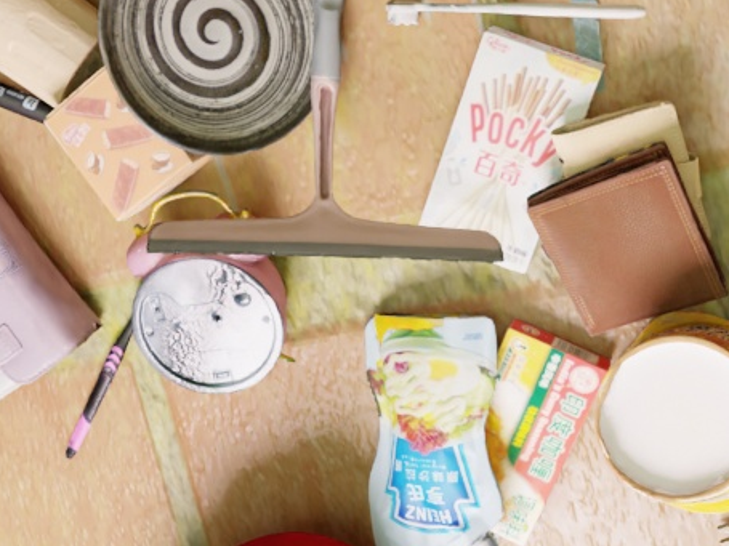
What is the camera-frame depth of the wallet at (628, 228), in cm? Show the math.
Edge pixels: (595, 165), (653, 318)
Real span across the line of sight ≈ 11.1 cm
Span in pixels = √((653 - 595)² + (318 - 165)²) = 164 px
Focal length ≈ 1470 px
Distance = focal length × real span / span in pixels = 1470 × 11.1 / 164 = 99.5 cm
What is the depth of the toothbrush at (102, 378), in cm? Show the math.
Edge pixels: (132, 317), (68, 459)
Real span across the line of sight ≈ 12.8 cm
Span in pixels = √((132 - 68)² + (459 - 317)²) = 156 px
Distance = focal length × real span / span in pixels = 1470 × 12.8 / 156 = 120.6 cm
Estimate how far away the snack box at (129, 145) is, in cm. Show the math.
Edge pixels: (80, 84), (167, 194)
Real span across the line of sight ≈ 10.4 cm
Span in pixels = √((167 - 80)² + (194 - 84)²) = 140 px
Distance = focal length × real span / span in pixels = 1470 × 10.4 / 140 = 109.2 cm
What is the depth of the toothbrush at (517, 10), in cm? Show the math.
Edge pixels: (387, 13), (646, 15)
Real span across the line of sight ≈ 17.8 cm
Span in pixels = √((646 - 387)² + (15 - 13)²) = 259 px
Distance = focal length × real span / span in pixels = 1470 × 17.8 / 259 = 101.0 cm
